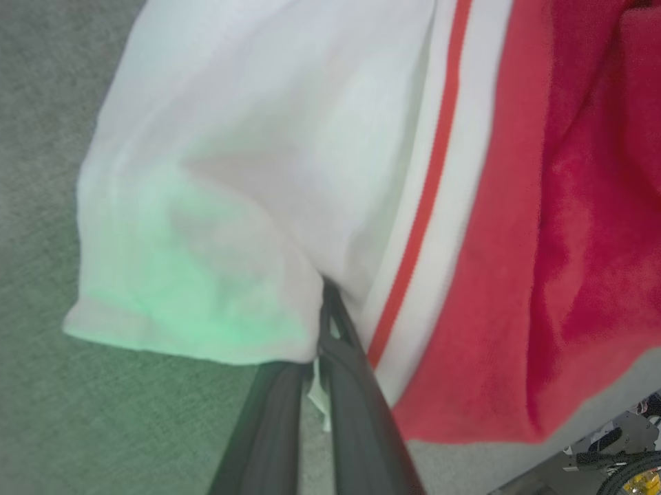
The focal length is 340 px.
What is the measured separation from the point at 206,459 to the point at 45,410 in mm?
47

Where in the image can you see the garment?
[604, 205]

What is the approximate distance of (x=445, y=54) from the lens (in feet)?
0.30

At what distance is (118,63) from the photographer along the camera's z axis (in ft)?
0.24

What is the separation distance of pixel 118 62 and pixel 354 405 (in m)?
0.09

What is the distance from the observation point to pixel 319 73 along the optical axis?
8.6 cm

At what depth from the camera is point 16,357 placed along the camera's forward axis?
0.08 meters

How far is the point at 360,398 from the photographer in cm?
6.3

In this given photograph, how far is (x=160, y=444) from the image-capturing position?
9.8 cm

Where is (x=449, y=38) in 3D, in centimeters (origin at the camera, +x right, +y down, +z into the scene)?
(3.2, -5.7, 9.0)

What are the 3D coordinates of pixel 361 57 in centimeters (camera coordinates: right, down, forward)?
(0.8, -5.1, 8.8)

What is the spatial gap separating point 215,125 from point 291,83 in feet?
0.07

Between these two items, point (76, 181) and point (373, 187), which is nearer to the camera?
point (76, 181)

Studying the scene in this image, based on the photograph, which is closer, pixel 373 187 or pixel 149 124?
pixel 149 124

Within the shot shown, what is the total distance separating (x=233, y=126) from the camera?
0.08 meters

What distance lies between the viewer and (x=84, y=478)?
94mm
